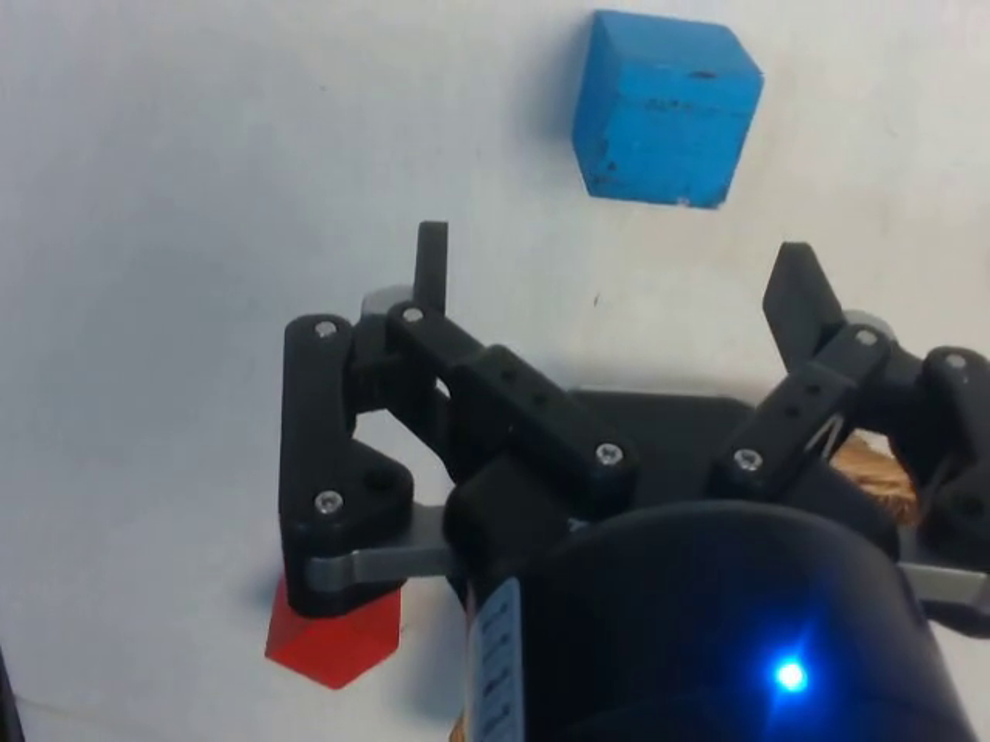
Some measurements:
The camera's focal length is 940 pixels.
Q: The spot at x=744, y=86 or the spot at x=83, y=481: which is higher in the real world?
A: the spot at x=744, y=86
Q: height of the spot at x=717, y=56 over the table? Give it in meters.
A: 0.033 m
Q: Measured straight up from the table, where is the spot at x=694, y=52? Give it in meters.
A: 0.033 m
